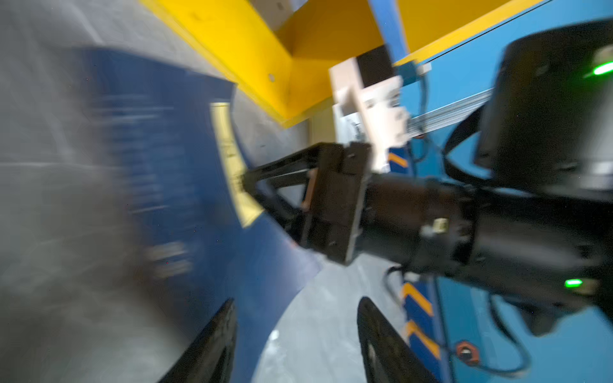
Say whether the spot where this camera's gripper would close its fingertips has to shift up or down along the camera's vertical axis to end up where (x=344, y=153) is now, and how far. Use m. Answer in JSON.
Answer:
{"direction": "up", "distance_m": 0.070}

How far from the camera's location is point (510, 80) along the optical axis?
0.10 m

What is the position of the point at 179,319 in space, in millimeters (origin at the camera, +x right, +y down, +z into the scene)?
(-76, 79, 138)

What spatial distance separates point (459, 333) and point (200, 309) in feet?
1.99

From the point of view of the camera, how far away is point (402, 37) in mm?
176

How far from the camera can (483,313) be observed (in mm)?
486

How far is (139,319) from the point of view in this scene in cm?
12.2

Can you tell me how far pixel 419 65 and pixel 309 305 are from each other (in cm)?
25.0

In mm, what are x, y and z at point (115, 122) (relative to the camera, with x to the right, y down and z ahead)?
(-112, -38, 131)

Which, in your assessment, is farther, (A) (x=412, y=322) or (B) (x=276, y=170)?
(A) (x=412, y=322)

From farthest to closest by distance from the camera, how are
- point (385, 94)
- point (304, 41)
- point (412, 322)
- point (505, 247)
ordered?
point (412, 322) > point (304, 41) > point (385, 94) > point (505, 247)

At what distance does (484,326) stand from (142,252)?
66.5 cm

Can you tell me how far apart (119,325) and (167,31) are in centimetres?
19.5

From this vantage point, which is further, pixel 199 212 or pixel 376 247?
pixel 199 212

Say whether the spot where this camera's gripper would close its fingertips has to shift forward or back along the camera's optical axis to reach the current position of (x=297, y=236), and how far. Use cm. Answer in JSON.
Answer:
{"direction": "forward", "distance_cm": 4.4}

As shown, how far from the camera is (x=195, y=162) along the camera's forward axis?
16.8 cm

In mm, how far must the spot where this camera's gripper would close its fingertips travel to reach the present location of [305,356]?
173

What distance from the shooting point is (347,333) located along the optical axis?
302 mm

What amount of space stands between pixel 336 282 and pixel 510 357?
448mm

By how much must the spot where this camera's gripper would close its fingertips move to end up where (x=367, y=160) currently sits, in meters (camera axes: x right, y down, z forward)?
(0.038, -0.065, 0.023)

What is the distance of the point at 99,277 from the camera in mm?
112

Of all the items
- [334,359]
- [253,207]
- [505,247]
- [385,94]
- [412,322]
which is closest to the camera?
[505,247]

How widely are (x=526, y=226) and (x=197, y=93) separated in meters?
0.23

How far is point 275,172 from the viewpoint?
16.3 centimetres

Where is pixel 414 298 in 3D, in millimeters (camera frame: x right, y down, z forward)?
(305, 273, 564)

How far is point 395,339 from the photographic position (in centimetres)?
6.9
